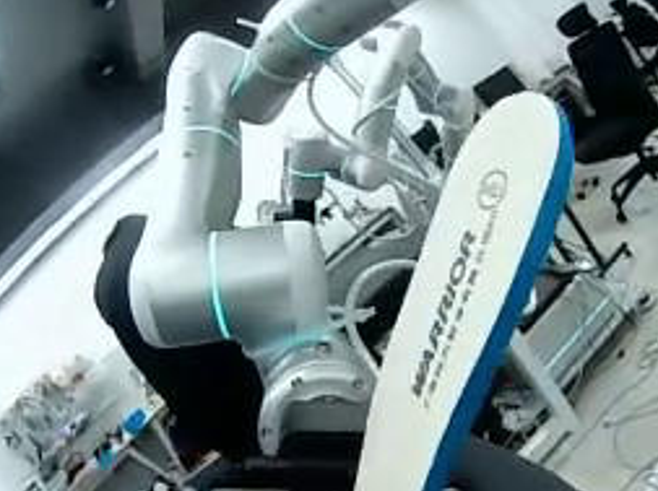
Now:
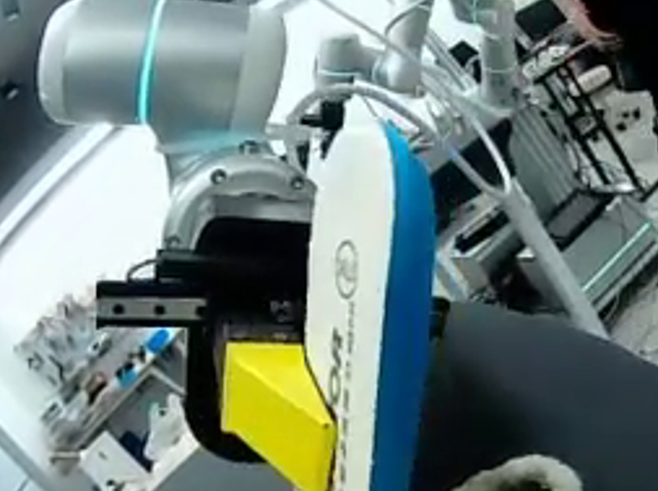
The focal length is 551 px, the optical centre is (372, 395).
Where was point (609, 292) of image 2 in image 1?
[572, 368]
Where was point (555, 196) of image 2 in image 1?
hidden
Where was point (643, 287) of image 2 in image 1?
[605, 359]
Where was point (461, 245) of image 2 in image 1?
hidden
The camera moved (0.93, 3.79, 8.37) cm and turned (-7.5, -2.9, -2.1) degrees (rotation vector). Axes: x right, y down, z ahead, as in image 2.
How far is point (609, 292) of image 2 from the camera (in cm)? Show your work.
Match in image 1: (572, 368)
Lens distortion: too large to triangulate
Depth: about 162.1 cm
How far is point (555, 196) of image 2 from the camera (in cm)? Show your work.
Match in image 1: hidden, so can't triangulate
Depth: about 174.9 cm
